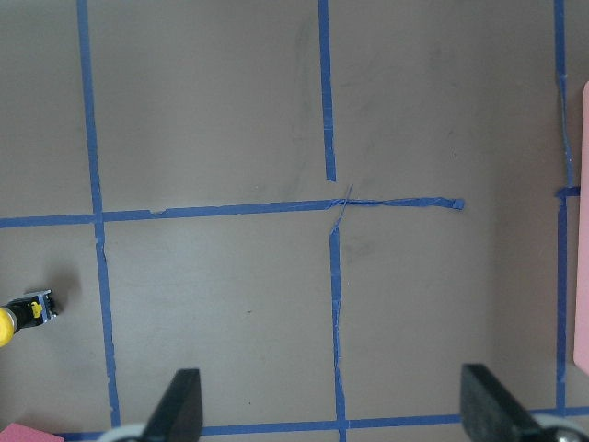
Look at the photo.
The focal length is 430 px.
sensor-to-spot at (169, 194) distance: 44 cm.
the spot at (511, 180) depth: 44 cm.
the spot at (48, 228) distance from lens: 44 cm.
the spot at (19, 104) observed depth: 43 cm.
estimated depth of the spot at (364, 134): 43 cm.
